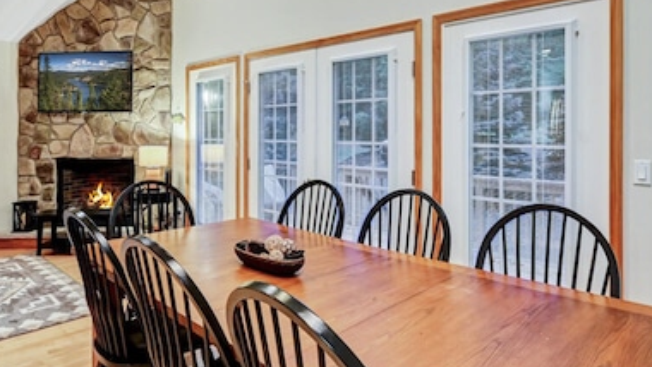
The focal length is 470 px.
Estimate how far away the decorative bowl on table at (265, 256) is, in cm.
181.0
